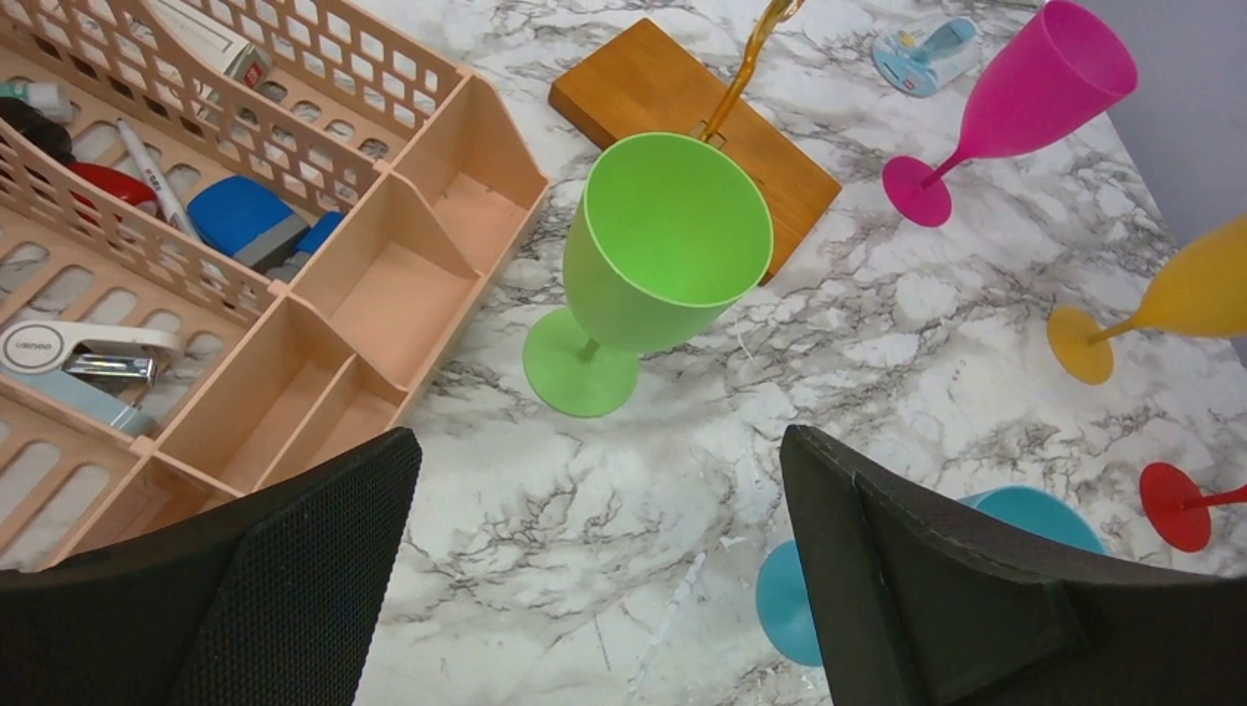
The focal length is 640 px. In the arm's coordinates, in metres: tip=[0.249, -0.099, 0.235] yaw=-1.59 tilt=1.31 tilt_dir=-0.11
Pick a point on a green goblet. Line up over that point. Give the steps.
Green goblet: at (668, 239)
Where the gripper would land: (486, 558)
Gap right in the picture ≈ 0.065 m
Gap up in the picture ≈ 0.143 m
Picture right, in the arm's axes = (cos(yaw), sin(yaw)) = (cos(-1.59), sin(-1.59)) = (-0.019, -1.000)
Picture up, in the arm's axes = (-sin(yaw), cos(yaw)) = (1.000, -0.019)
Move = gap right × picture right + gap up × picture up = 0.065 × (-0.019, -1.000) + 0.143 × (1.000, -0.019) = (0.142, -0.068) m
Goal = tip + move = (0.249, -0.099) + (0.142, -0.068) = (0.391, -0.167) m
Distance to move = √(0.142² + (-0.068)²) = 0.157 m
Lined up before the move (within 0.02 m)? 0.157 ≥ 0.02, so no
